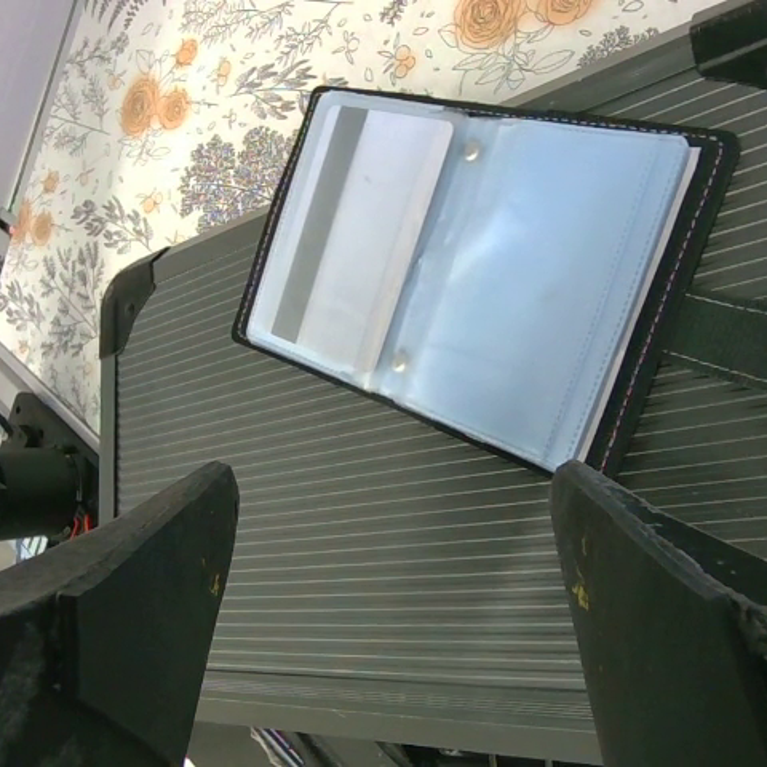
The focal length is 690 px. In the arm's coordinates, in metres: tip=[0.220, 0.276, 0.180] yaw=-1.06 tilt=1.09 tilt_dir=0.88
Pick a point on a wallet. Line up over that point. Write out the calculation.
Wallet: at (486, 232)
Going straight down, the gripper lands at: (518, 472)
Offset right in the picture: about -0.008 m
Offset up in the picture: about 0.072 m
Picture right, in the arm's axes = (cos(yaw), sin(yaw)) = (cos(-1.06), sin(-1.06)) = (0.489, -0.872)
Picture up, in the arm's axes = (-sin(yaw), cos(yaw)) = (0.872, 0.489)
Move = offset right * picture right + offset up * picture up = -0.008 * (0.489, -0.872) + 0.072 * (0.872, 0.489) = (0.059, 0.042) m
Goal = tip + move = (0.220, 0.276) + (0.059, 0.042) = (0.279, 0.318) m
Length of the move = sqrt(0.059^2 + 0.042^2) = 0.072 m
Lined up before moving (within 0.02 m)? 0.072 >= 0.02, so no
